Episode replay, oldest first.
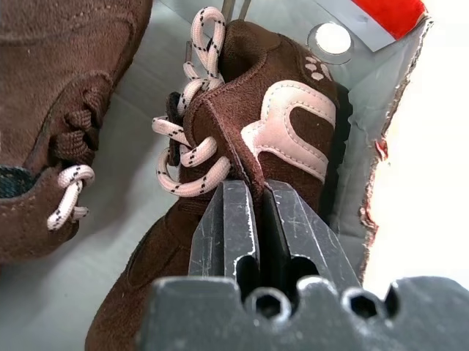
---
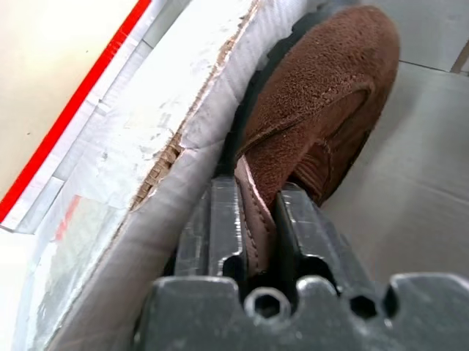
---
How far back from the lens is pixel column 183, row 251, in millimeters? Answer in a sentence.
In this image, the depth of pixel column 183, row 251 is roughly 62 millimetres.
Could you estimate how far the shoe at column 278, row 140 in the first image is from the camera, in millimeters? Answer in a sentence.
The shoe at column 278, row 140 in the first image appears at a camera distance of 112 millimetres.
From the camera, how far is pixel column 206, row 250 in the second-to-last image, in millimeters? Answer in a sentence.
Measured from the camera, pixel column 206, row 250 in the second-to-last image is 67 millimetres away.
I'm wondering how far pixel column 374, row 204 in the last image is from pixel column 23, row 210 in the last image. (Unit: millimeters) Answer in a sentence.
The Euclidean distance from pixel column 23, row 210 in the last image to pixel column 374, row 204 in the last image measures 210 millimetres.
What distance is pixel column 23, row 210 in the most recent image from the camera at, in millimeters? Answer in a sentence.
Pixel column 23, row 210 in the most recent image appears at a camera distance of 188 millimetres.
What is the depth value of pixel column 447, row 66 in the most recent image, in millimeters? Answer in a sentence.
The camera depth at pixel column 447, row 66 in the most recent image is 137 millimetres.
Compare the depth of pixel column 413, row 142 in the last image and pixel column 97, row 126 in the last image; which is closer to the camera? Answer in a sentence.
Of pixel column 413, row 142 in the last image and pixel column 97, row 126 in the last image, the lower depth value goes to pixel column 413, row 142 in the last image.
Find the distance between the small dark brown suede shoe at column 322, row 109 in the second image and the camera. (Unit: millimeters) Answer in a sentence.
The camera's distance to the small dark brown suede shoe at column 322, row 109 in the second image comes out to 82 millimetres.
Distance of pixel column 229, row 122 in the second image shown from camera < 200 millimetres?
Yes.
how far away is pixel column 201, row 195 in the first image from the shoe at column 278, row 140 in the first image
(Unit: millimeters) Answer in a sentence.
Measured in 3D, the distance from the shoe at column 278, row 140 in the first image to pixel column 201, row 195 in the first image is 36 millimetres.
